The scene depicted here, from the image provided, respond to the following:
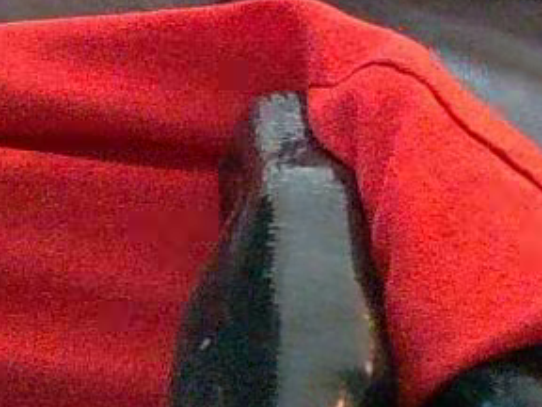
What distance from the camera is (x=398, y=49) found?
0.260 feet

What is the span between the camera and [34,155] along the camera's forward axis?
10.1 cm

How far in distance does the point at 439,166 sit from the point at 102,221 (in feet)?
0.17

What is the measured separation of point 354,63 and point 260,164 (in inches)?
0.78

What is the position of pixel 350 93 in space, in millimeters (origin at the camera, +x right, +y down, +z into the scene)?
(8, -12, 78)

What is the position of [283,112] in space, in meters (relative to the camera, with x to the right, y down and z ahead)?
(0.001, -0.010, 0.084)

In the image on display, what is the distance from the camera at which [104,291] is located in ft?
0.31

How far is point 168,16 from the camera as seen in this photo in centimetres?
10.2

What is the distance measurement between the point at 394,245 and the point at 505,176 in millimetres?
11

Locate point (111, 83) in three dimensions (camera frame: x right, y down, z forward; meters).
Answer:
(-0.022, -0.016, 0.102)

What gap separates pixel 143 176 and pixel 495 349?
2.30 inches

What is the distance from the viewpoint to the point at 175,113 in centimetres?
10.0

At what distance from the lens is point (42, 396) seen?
0.290 ft

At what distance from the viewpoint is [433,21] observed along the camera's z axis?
2.376 feet

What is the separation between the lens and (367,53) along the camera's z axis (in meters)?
0.08

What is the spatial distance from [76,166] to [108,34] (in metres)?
0.02

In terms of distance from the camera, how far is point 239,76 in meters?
0.10
